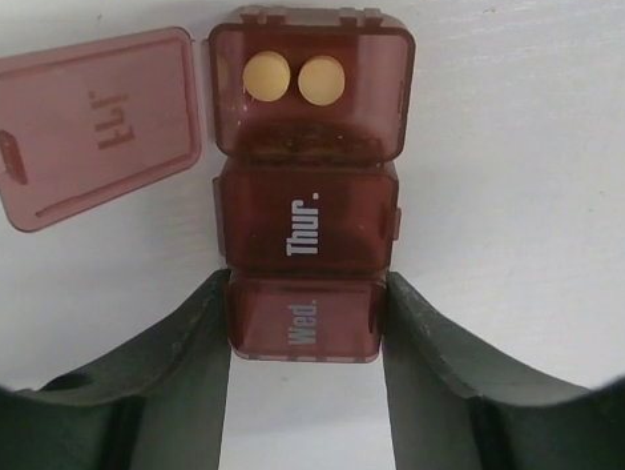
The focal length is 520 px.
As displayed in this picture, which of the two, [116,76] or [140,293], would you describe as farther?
[140,293]

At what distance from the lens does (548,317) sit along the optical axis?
0.517 ft

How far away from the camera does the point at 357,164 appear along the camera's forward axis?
0.111m

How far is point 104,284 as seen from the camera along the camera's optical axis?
0.502 ft

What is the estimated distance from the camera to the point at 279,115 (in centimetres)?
10.5

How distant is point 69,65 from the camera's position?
113 millimetres

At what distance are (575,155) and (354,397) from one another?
0.105 m

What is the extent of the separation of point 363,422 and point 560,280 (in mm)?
85

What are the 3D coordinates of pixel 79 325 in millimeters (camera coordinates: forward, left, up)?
(163, 73, -28)

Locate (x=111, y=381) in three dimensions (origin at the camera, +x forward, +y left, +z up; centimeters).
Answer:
(7.7, 3.0, -2.2)

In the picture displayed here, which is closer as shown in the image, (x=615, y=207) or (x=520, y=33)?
(x=520, y=33)

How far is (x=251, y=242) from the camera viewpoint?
11.8 cm

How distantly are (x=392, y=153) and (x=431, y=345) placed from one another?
0.136 ft

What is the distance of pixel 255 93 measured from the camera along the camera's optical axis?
10.2cm

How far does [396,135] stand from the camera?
10.8 centimetres

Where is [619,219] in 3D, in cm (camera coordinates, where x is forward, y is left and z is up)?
(13.7, -8.2, 0.4)

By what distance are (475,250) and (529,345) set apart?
43mm

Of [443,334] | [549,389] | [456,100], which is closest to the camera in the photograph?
[549,389]

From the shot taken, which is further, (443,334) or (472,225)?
(472,225)

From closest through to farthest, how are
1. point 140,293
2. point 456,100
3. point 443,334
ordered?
1. point 443,334
2. point 456,100
3. point 140,293

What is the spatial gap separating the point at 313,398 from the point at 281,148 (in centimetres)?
10.3

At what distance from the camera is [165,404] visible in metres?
0.067
